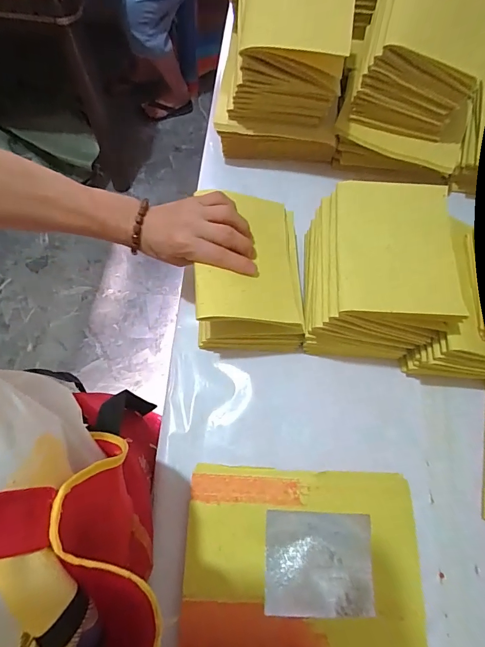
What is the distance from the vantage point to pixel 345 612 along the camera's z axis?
34.5cm

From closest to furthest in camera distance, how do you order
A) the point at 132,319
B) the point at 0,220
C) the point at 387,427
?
1. the point at 0,220
2. the point at 387,427
3. the point at 132,319

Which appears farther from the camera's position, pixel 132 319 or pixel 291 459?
pixel 132 319

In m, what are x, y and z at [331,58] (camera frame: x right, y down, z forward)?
(0.092, -0.274, 0.387)

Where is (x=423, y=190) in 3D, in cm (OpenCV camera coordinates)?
(19.1, -14.0, 39.3)

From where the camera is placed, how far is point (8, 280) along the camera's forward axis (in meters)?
1.48

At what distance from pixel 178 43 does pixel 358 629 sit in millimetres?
2152

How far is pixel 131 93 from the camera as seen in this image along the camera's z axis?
1.79 metres

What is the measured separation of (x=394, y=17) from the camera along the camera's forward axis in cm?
52.1

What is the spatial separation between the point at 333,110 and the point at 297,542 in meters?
0.49

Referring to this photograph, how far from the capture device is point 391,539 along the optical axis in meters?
0.38

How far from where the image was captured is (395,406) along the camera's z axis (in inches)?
17.16

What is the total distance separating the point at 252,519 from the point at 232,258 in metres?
0.26

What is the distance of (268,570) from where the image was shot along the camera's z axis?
358 millimetres

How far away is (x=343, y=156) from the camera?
0.53 metres

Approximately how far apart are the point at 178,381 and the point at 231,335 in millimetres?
87

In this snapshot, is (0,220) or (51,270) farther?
(51,270)

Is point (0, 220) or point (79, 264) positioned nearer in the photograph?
point (0, 220)

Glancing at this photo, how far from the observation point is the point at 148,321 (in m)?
1.42

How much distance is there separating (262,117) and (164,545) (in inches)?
20.02

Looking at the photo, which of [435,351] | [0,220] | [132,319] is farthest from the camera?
[132,319]

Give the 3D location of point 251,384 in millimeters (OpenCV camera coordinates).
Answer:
(11, 72, 443)

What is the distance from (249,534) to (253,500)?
30 mm
